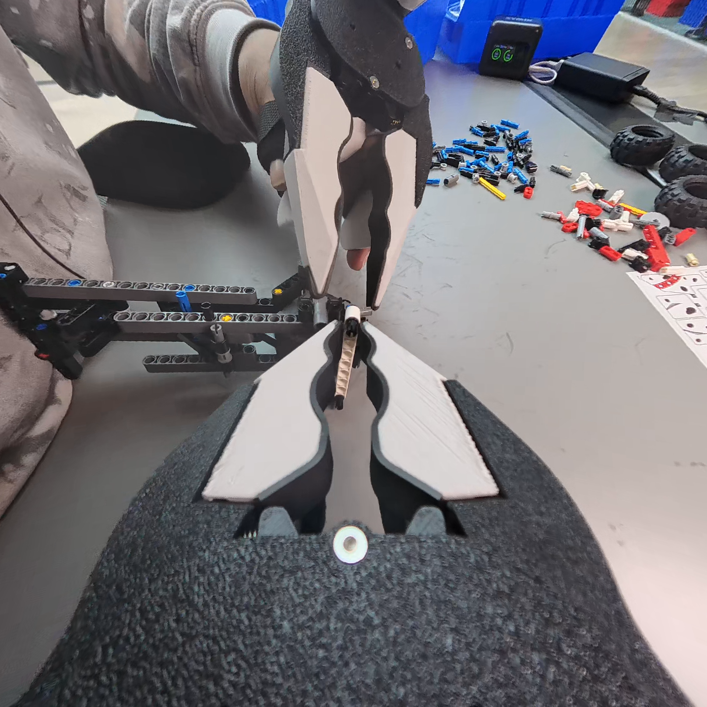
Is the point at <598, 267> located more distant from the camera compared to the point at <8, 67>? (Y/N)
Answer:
Y
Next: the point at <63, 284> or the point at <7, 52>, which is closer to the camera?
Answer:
point at <63, 284>
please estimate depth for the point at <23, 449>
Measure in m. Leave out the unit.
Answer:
0.165
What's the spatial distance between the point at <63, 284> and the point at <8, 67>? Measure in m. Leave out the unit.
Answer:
0.155
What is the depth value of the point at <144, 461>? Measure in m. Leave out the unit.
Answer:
0.174
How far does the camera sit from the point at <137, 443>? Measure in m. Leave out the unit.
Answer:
0.179
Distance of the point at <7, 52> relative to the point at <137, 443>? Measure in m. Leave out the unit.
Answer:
0.254
